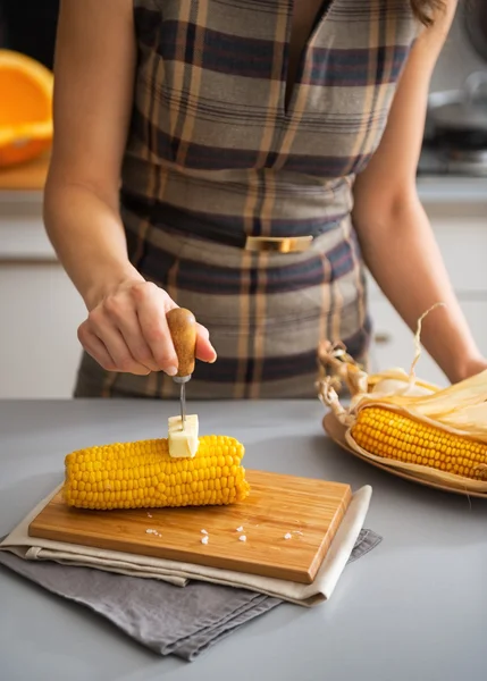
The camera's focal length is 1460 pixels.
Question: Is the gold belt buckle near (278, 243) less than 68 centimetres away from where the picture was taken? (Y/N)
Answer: N

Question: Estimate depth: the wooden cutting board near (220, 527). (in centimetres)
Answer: roughly 129.6 centimetres

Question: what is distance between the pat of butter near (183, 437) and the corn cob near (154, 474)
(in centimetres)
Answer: roughly 4.2 centimetres

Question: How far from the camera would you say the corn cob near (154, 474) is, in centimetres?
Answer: roughly 132.0 centimetres

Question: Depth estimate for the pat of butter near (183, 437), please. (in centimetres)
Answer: roughly 132.5 centimetres

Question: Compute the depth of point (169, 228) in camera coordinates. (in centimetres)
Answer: roughly 168.1 centimetres

